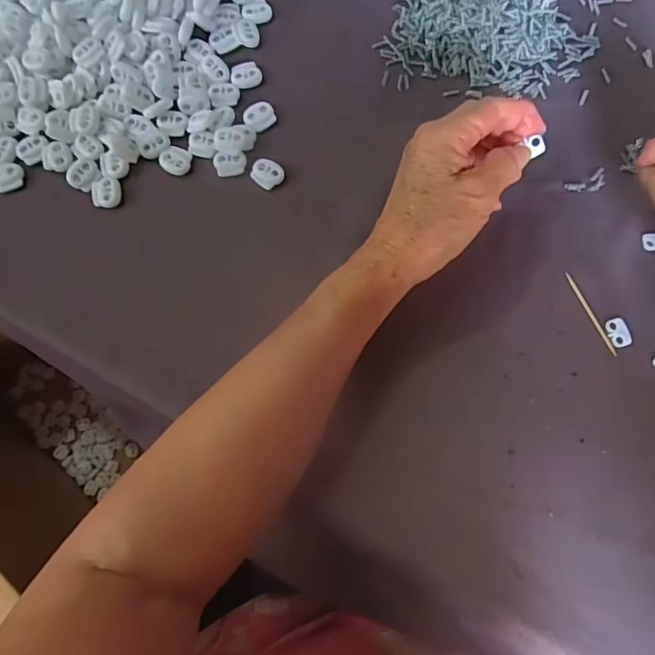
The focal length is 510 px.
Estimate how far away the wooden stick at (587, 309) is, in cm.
33.3
